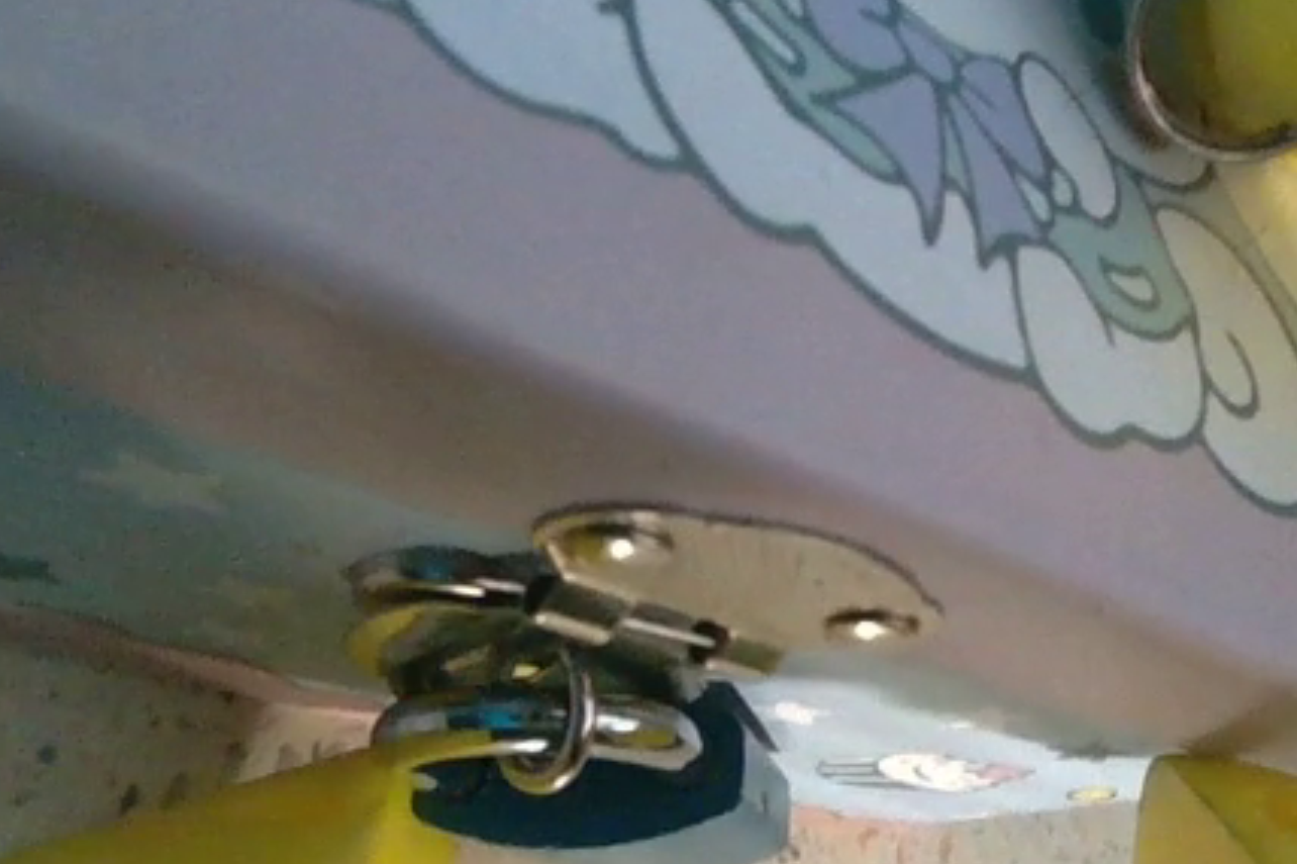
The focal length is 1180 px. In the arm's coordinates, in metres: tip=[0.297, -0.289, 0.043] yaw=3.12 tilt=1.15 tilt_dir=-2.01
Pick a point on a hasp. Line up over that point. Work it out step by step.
Hasp: at (716, 577)
Where the gripper would land: (791, 810)
Gap right in the picture ≈ -0.030 m
Gap up in the picture ≈ 0.005 m
Picture right, in the arm's axes = (cos(yaw), sin(yaw)) = (cos(3.12), sin(3.12)) = (-1.000, 0.022)
Picture up, in the arm's axes = (-sin(yaw), cos(yaw)) = (-0.022, -1.000)
Move = gap right · picture right + gap up · picture up = -0.030 · (-1.000, 0.022) + 0.005 · (-0.022, -1.000) = (0.030, -0.006) m
Goal = tip + move = (0.297, -0.289) + (0.030, -0.006) = (0.327, -0.295) m
Distance to move = √(0.030² + (-0.006)²) = 0.031 m
Lined up before moving (within 0.02 m)? 0.031 ≥ 0.02, so no
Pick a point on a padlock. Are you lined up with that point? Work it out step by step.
Padlock: at (543, 720)
Where the gripper would land: (791, 810)
Gap right in the picture ≈ -0.027 m
Gap up in the picture ≈ 0.002 m
Picture right, in the arm's axes = (cos(yaw), sin(yaw)) = (cos(3.12), sin(3.12)) = (-1.000, 0.022)
Picture up, in the arm's axes = (-sin(yaw), cos(yaw)) = (-0.022, -1.000)
Move = gap right · picture right + gap up · picture up = -0.027 · (-1.000, 0.022) + 0.002 · (-0.022, -1.000) = (0.027, -0.003) m
Goal = tip + move = (0.297, -0.289) + (0.027, -0.003) = (0.324, -0.292) m
Distance to move = √(0.027² + (-0.003)²) = 0.027 m
Lined up (within 0.02 m)? 0.027 ≥ 0.02, so no
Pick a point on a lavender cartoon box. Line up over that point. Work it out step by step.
Lavender cartoon box: at (716, 107)
Where the gripper would land: (791, 810)
Gap right in the picture ≈ -0.042 m
Gap up in the picture ≈ 0.020 m
Picture right, in the arm's axes = (cos(yaw), sin(yaw)) = (cos(3.12), sin(3.12)) = (-1.000, 0.022)
Picture up, in the arm's axes = (-sin(yaw), cos(yaw)) = (-0.022, -1.000)
Move = gap right · picture right + gap up · picture up = -0.042 · (-1.000, 0.022) + 0.020 · (-0.022, -1.000) = (0.042, -0.021) m
Goal = tip + move = (0.297, -0.289) + (0.042, -0.021) = (0.339, -0.310) m
Distance to move = √(0.042² + (-0.021)²) = 0.047 m
Lined up before moving (within 0.02 m)? 0.047 ≥ 0.02, so no
